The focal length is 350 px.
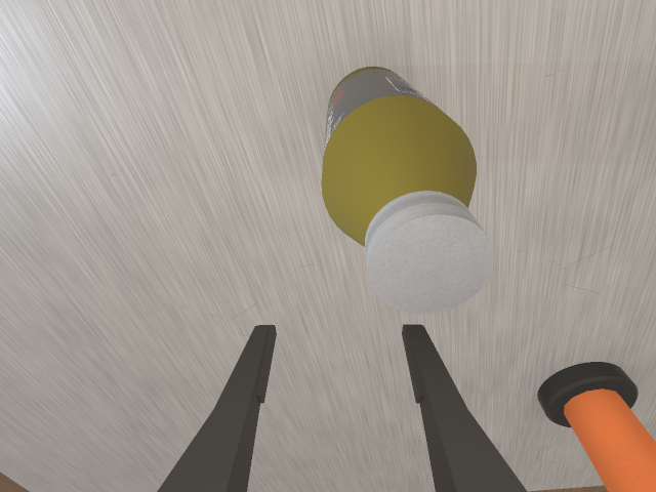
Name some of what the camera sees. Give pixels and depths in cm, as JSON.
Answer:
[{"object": "bottle", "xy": [393, 162], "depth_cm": 10.0}]

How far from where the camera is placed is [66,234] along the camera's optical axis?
0.28m

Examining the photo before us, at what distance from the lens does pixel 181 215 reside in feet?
0.89

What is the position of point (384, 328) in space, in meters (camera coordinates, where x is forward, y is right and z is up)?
(0.335, 0.055, -0.080)

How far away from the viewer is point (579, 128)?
231 millimetres

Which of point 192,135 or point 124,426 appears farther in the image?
point 124,426

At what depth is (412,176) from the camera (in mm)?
95

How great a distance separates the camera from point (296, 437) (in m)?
0.44

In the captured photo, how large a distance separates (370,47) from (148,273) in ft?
0.82

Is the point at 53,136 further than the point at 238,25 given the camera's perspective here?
Yes

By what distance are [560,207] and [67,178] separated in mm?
370

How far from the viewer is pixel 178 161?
248 mm

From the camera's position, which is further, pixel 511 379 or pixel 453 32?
pixel 511 379

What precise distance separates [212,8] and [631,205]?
0.32m

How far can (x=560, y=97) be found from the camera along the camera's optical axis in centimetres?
22.1

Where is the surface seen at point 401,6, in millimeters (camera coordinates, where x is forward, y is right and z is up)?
(197, 42, 136)

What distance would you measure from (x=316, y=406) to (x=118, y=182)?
311 mm

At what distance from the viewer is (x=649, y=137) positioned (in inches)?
9.20
